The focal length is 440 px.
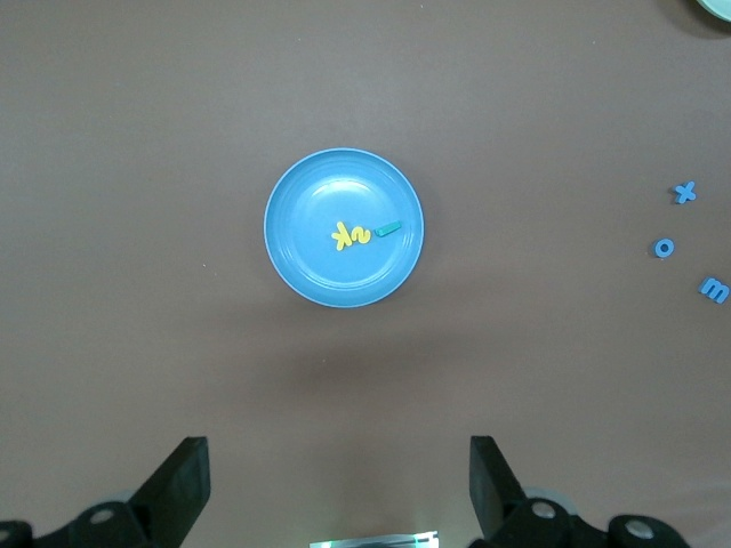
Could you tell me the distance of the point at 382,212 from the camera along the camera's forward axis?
1.841 feet

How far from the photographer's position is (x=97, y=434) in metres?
0.62

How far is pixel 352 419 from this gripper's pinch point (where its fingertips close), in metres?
0.48

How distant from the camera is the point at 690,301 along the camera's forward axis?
603mm

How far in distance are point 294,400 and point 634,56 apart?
62.1 centimetres

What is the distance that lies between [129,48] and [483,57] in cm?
42.4

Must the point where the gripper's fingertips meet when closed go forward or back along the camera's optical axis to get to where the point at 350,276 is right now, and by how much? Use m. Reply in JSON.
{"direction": "forward", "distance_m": 0.411}

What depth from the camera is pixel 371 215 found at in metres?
0.56

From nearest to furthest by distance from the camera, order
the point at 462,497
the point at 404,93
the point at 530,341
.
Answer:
the point at 404,93 < the point at 530,341 < the point at 462,497

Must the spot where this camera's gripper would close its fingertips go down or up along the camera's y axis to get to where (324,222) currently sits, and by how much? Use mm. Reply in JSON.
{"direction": "up", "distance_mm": 134}

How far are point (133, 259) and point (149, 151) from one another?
140mm

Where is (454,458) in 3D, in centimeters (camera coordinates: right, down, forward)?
(12.3, 26.0, 63.9)

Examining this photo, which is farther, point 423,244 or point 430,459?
point 430,459

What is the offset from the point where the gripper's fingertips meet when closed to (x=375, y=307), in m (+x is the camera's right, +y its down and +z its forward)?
(0.019, -0.024, 0.428)

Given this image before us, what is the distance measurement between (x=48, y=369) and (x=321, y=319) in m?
0.38

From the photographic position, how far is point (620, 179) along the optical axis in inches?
22.33

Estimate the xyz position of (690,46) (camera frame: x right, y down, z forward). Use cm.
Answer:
(39.3, -28.5, 53.7)

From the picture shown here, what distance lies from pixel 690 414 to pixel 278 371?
1.954 feet

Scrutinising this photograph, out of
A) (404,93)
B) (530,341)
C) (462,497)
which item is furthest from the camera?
(462,497)

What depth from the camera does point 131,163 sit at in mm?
547

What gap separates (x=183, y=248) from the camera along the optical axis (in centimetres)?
57.0

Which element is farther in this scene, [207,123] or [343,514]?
[343,514]

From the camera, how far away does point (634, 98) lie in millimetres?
548

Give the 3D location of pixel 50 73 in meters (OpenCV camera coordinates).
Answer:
(-0.380, -0.245, 0.524)

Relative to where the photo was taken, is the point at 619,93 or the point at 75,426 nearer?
the point at 619,93

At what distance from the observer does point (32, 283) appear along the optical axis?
1.881 feet

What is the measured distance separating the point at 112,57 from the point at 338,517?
685mm
